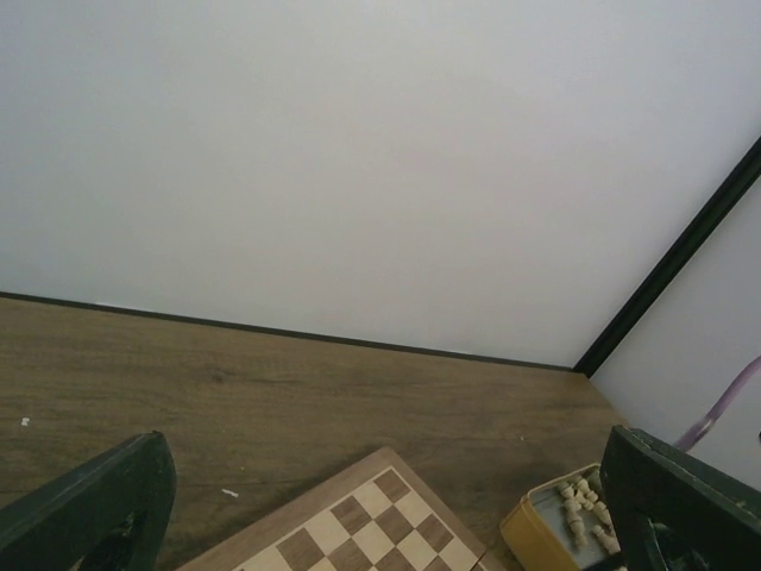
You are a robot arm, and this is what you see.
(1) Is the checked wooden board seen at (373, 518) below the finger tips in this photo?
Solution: Yes.
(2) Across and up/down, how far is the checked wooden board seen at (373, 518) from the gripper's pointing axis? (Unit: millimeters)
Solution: Left 11 millimeters, then down 302 millimeters.
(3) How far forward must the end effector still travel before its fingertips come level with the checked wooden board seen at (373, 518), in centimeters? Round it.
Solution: 23 centimeters.
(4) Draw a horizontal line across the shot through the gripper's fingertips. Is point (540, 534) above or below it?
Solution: Below.
